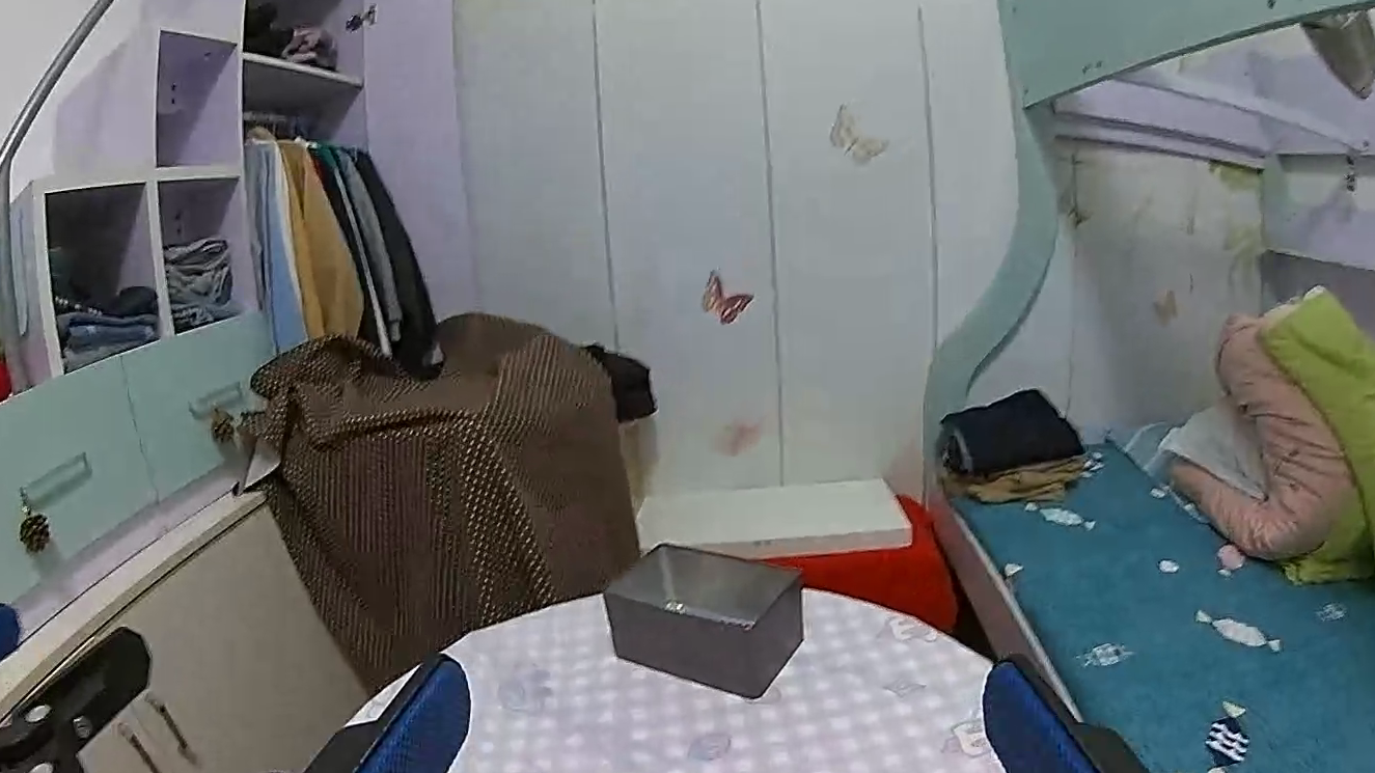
Prompt: The grey metal box @ (699, 617) is fixed in place; which horizontal direction should the brown dotted cloth @ (440, 509) be shifted to reach it?
Response: right

Prompt: In this wrist-camera image, is the grey metal box @ (699, 617) closer to the camera than the brown dotted cloth @ (440, 509) or farther from it?
Response: closer

